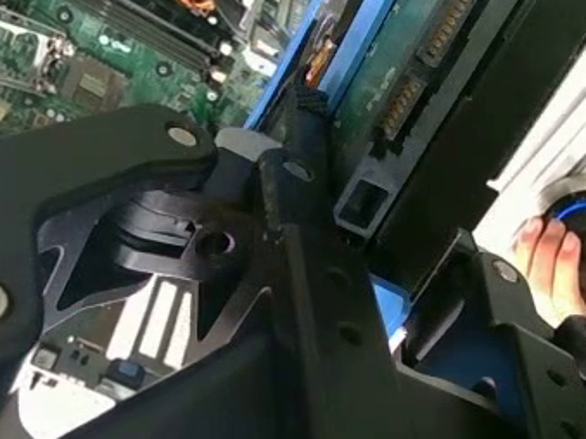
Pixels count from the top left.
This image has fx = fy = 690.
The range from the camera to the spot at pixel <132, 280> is 4 inches.
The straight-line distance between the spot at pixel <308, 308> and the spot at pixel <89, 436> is 1 inch.
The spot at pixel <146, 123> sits 4 inches from the camera.
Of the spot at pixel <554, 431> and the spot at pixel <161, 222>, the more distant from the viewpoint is the spot at pixel <161, 222>.
